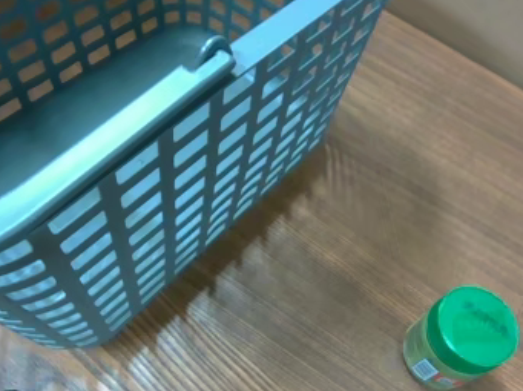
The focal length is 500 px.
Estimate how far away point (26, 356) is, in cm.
40.9
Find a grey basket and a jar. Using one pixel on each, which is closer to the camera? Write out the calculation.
Grey basket: at (54, 112), depth ≈ 50.7 cm
Jar: at (462, 339), depth ≈ 37.4 cm
Comparison: 37.4 < 50.7
Closer to the camera: jar
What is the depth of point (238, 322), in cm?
44.7
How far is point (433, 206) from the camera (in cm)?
53.7
